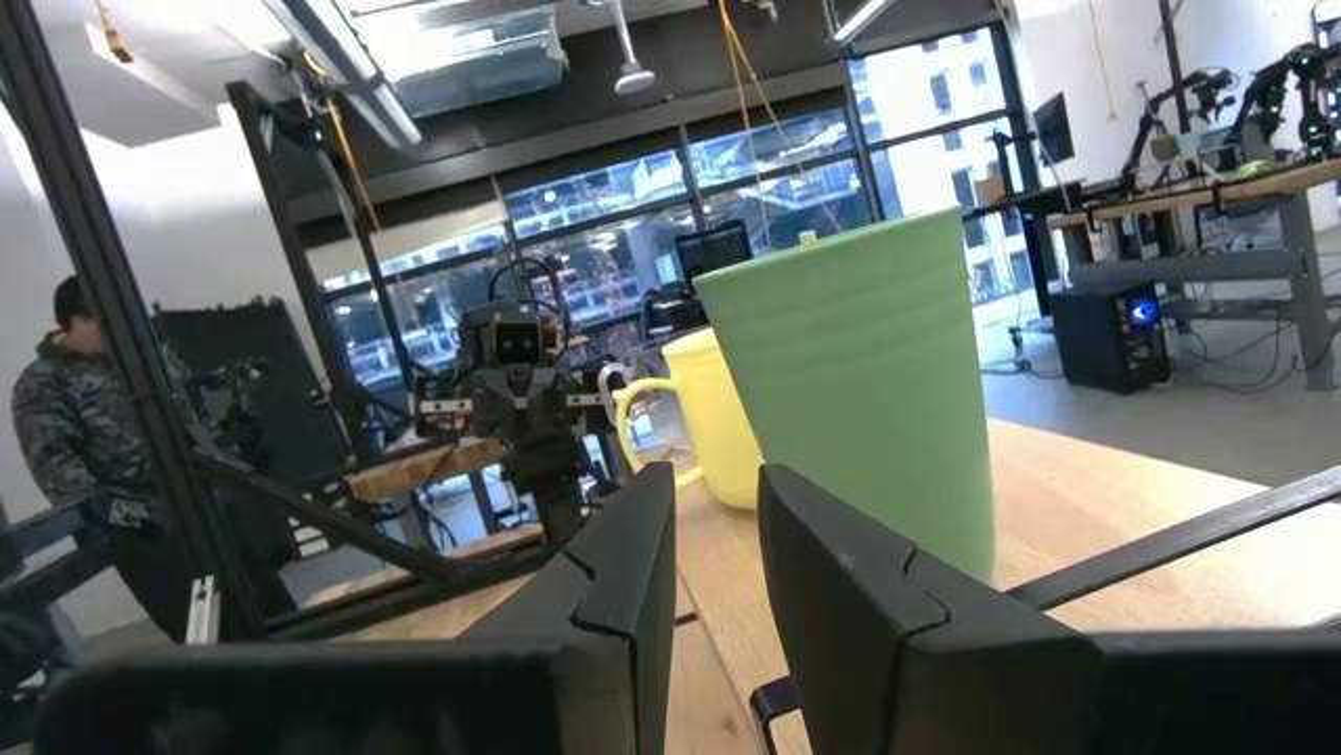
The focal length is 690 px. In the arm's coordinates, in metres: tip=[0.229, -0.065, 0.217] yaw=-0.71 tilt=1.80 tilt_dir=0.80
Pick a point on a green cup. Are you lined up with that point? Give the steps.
Green cup: pixel (841, 315)
Spot straight below the gripper: below the picture
Error right in the picture ≈ 0.042 m
Error up in the picture ≈ 0.077 m
Picture right, in the arm's axes = (cos(yaw), sin(yaw)) = (cos(-0.71), sin(-0.71)) = (0.758, -0.652)
Picture up, in the arm's axes = (-sin(yaw), cos(yaw)) = (0.652, 0.758)
Move = error right × picture right + error up × picture up = 0.042 × (0.758, -0.652) + 0.077 × (0.652, 0.758) = (0.082, 0.031) m
Target = tip + move = (0.229, -0.065) + (0.082, 0.031) = (0.311, -0.034) m
Length of the move = √(0.082² + 0.031²) = 0.088 m
Lined up (within 0.02 m)? 0.088 ≥ 0.02, so no
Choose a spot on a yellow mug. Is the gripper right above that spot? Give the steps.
Yellow mug: pixel (723, 443)
Spot straight below the gripper: below the picture
Error right in the picture ≈ 0.007 m
Error up in the picture ≈ 0.219 m
Picture right, in the arm's axes = (cos(yaw), sin(yaw)) = (cos(-0.71), sin(-0.71)) = (0.758, -0.652)
Picture up, in the arm's axes = (-sin(yaw), cos(yaw)) = (0.652, 0.758)
Move = error right × picture right + error up × picture up = 0.007 × (0.758, -0.652) + 0.219 × (0.652, 0.758) = (0.148, 0.161) m
Target = tip + move = (0.229, -0.065) + (0.148, 0.161) = (0.377, 0.096) m
Length of the move = √(0.148² + 0.161²) = 0.219 m
Lined up (within 0.02 m)? 0.219 ≥ 0.02, so no
